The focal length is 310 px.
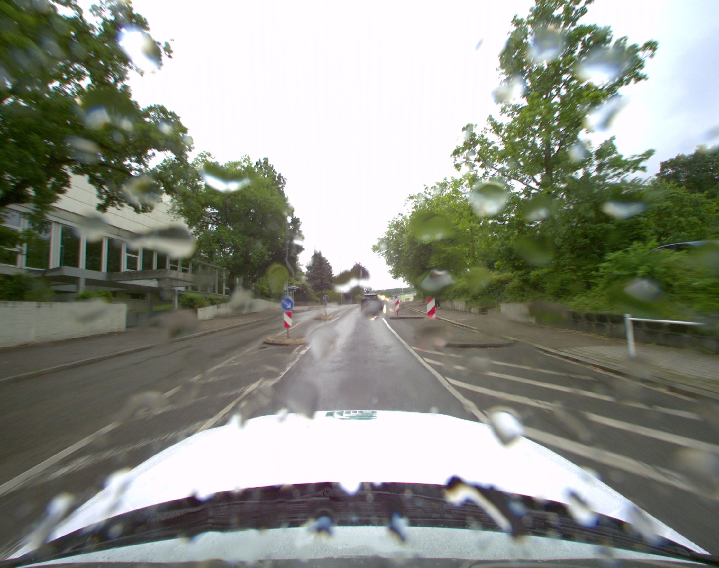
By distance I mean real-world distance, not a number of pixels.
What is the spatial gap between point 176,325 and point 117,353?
31.5ft

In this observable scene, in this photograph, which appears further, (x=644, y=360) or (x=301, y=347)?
(x=301, y=347)

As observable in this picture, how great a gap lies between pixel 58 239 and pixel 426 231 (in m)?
33.3

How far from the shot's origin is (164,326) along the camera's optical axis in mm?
15864

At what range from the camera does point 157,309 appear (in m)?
22.0

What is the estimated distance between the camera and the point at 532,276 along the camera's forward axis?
44.9ft

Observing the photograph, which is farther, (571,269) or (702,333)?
(571,269)

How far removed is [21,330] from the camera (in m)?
9.18

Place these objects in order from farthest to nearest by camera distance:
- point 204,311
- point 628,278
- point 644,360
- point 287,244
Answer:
1. point 287,244
2. point 204,311
3. point 628,278
4. point 644,360

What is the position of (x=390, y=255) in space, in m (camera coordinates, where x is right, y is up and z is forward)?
(4.10, 3.88, 43.84)

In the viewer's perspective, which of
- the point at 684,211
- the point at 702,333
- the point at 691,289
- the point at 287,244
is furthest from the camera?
the point at 684,211

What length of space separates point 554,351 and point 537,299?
6195 mm

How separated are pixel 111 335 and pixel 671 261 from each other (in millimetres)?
18698

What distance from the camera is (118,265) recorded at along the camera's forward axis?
27.2 meters

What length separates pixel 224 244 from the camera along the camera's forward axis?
24.1 metres

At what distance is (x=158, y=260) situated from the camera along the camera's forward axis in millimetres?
28547

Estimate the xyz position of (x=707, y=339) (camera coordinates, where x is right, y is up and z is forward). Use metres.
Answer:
(6.87, -1.10, 6.46)

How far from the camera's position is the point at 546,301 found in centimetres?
1237

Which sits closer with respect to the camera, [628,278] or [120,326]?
[628,278]

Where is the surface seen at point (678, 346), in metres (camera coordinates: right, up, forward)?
(6.86, -1.34, 7.03)

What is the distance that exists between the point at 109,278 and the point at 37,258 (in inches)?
489

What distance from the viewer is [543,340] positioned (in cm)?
857

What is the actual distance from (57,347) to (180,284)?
9.32 metres
